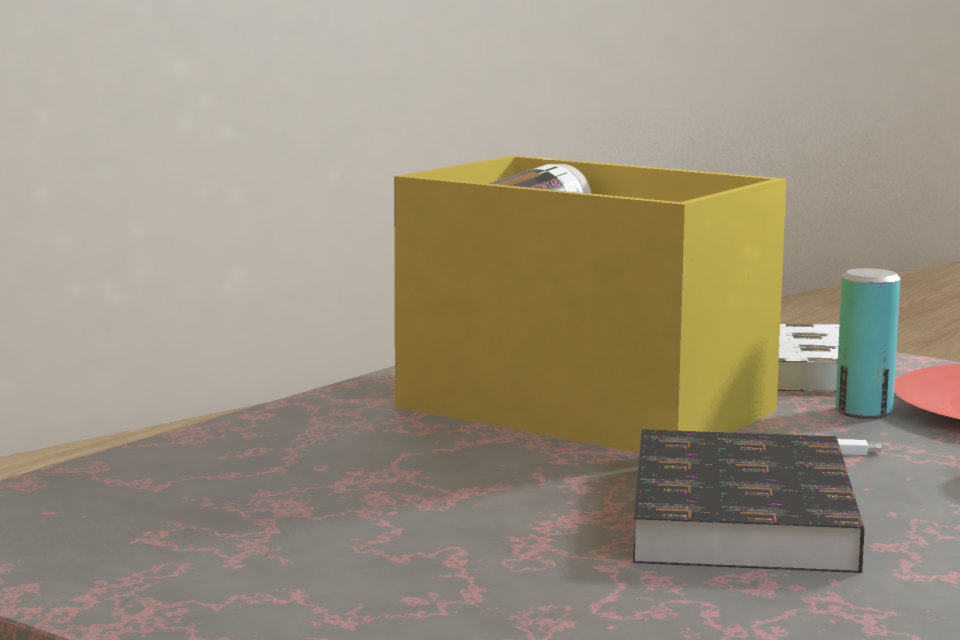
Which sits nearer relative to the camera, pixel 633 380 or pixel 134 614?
pixel 134 614

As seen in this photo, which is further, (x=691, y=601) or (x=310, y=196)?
(x=310, y=196)

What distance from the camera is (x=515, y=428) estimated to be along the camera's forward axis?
1619 millimetres

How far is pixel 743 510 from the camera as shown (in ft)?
4.224

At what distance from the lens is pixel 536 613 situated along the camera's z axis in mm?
1181

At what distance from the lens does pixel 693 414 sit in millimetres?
1545

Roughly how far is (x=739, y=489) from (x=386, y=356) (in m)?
3.029

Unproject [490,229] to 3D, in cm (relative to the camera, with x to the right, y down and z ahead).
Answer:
(0.9, -8.1, 159.7)

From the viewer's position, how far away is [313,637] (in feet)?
3.734

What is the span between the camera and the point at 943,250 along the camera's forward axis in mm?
5906

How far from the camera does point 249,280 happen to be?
4.024 m

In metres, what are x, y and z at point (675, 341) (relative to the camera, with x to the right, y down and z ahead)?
(0.165, 0.018, 1.511)

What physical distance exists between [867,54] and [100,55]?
8.712 ft

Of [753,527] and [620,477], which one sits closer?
[753,527]

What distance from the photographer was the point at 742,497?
1.317 m

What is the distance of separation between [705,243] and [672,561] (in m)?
0.348

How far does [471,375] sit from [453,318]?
0.055 meters
